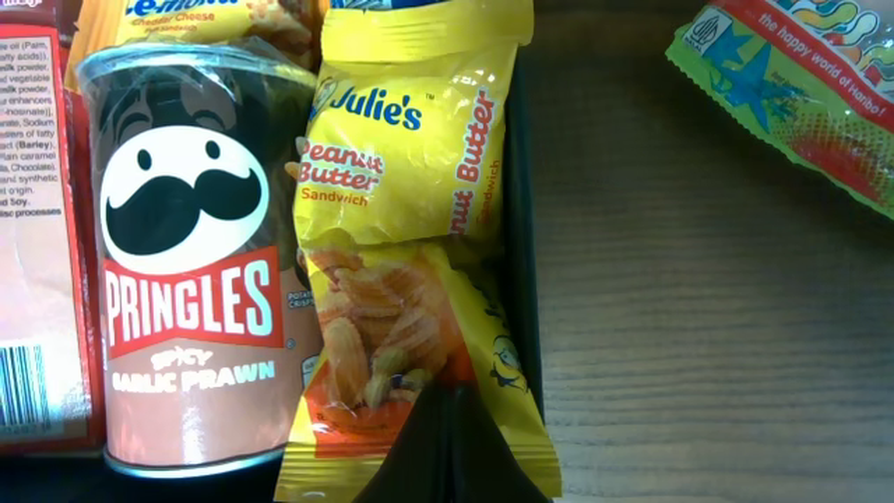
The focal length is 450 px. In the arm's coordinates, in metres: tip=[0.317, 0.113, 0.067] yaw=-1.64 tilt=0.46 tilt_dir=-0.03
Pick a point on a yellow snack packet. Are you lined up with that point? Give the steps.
Yellow snack packet: pixel (411, 316)
Where the gripper would land: (447, 347)
Gap right in the image ~ -0.007 m
Gap up in the image ~ 0.021 m
Image right, in the arm's axes = (cos(yaw), sin(yaw)) = (cos(-1.64), sin(-1.64)) = (-0.069, -0.998)
Image up, in the arm's axes = (-sin(yaw), cos(yaw)) = (0.998, -0.069)
Move = gap right * image right + gap up * image up = -0.007 * (-0.069, -0.998) + 0.021 * (0.998, -0.069) = (0.021, 0.006) m
Target = tip + move = (0.317, 0.113) + (0.021, 0.006) = (0.338, 0.119) m
Length of the move = sqrt(0.021**2 + 0.006**2) = 0.022 m
Lined up (within 0.02 m)? 0.022 >= 0.02, so no
